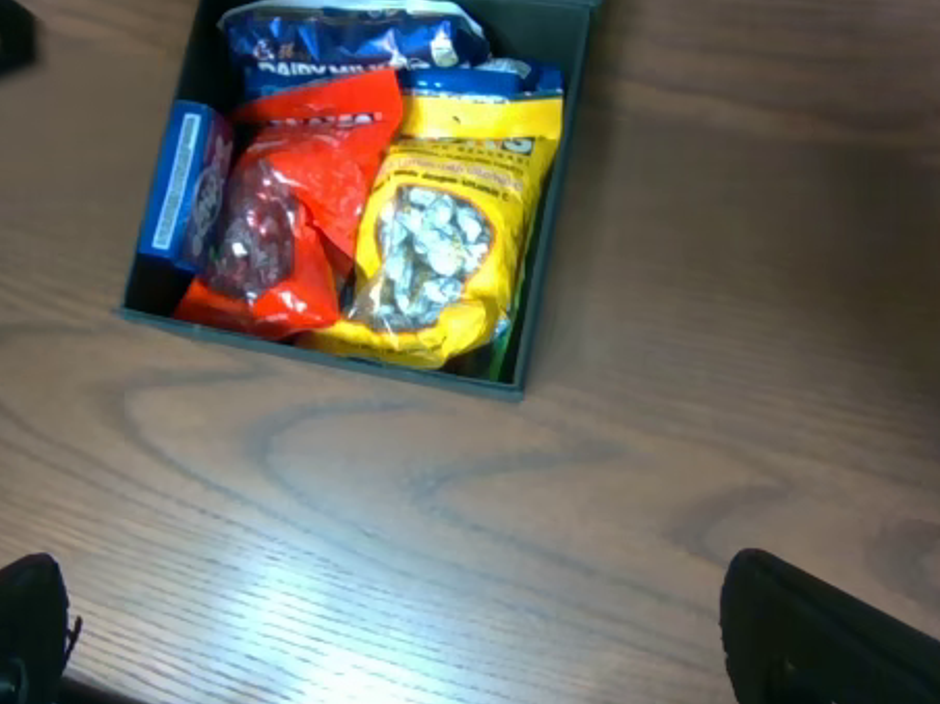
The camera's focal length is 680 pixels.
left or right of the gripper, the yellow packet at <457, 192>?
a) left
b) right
b
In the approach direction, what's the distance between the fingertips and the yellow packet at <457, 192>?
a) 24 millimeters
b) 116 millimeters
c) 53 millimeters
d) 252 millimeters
d
